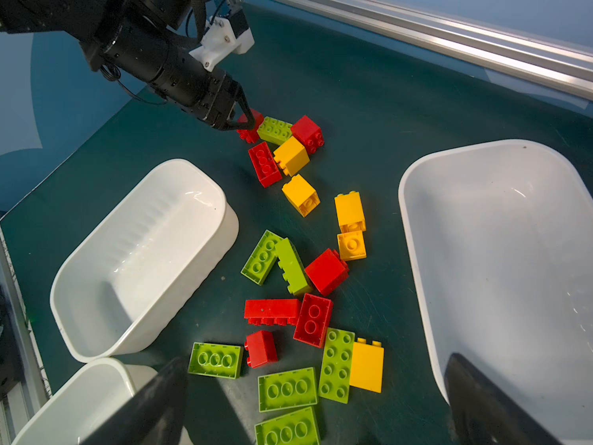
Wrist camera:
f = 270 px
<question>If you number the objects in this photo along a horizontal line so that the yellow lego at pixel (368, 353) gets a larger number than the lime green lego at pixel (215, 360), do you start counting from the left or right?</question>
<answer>Left.</answer>
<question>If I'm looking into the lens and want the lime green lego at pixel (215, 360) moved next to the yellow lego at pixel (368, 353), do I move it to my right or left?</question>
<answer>Left.</answer>
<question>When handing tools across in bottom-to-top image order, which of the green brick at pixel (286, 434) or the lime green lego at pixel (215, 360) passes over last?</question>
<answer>The lime green lego.</answer>
